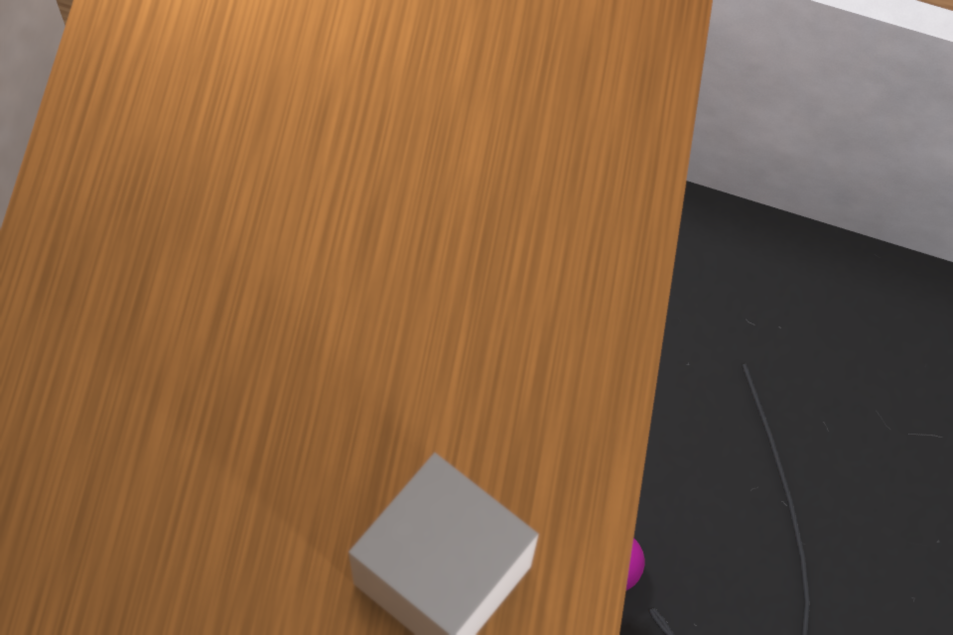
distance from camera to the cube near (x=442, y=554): 16.0 inches.
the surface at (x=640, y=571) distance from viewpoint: 42.1 inches.
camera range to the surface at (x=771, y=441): 44.5 inches.
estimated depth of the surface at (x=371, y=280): 18.4 inches.
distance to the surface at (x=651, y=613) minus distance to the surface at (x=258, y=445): 25.0 inches.
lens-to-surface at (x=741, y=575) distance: 43.2 inches.
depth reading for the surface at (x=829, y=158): 44.0 inches.
